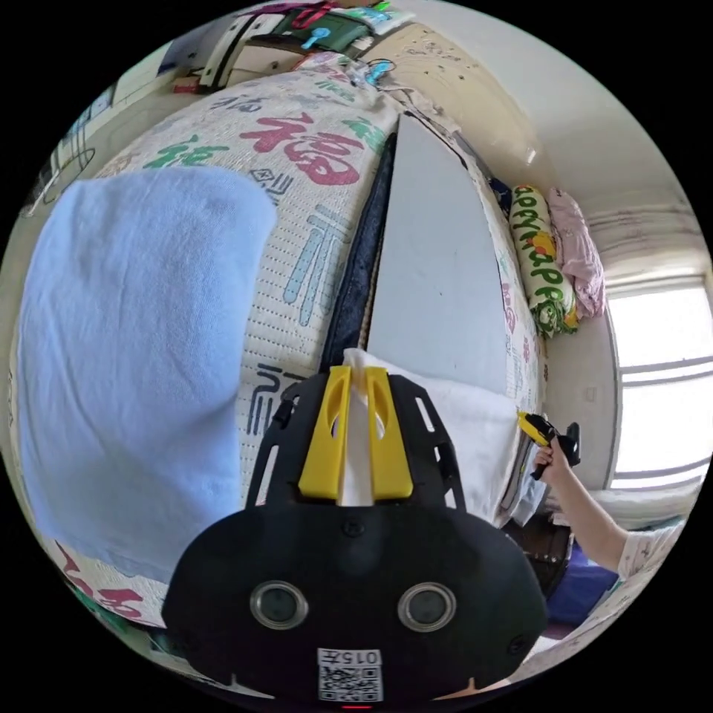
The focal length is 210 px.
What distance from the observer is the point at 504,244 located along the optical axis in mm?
1150

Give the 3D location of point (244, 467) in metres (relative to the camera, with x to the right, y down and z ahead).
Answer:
(-0.155, 0.139, 0.236)

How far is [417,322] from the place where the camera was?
41.7 centimetres

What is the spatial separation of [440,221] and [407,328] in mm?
432

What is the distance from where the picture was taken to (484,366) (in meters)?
0.60

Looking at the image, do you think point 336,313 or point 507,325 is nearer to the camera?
point 336,313

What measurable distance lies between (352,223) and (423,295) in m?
0.22

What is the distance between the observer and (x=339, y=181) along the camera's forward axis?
13.93 inches

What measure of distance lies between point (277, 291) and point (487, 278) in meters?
0.80

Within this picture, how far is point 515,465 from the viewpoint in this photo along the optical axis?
84.3 cm

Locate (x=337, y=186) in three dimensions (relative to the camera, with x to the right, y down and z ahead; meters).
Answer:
(-0.048, -0.385, 0.352)

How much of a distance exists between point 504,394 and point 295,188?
37.57 inches

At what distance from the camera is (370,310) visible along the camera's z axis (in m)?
0.35

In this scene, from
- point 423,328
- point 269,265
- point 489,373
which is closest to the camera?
point 269,265

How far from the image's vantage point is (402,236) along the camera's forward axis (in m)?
0.42

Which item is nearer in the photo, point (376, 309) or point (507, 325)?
point (376, 309)

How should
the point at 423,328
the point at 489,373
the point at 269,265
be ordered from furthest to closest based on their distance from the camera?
the point at 489,373 > the point at 423,328 > the point at 269,265

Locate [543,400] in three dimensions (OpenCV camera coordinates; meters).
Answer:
(1.805, 0.357, 1.561)

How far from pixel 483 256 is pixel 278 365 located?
2.934ft

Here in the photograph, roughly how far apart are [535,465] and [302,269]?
140.4cm

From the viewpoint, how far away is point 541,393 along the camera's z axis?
149.0 centimetres

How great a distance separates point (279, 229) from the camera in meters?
0.28
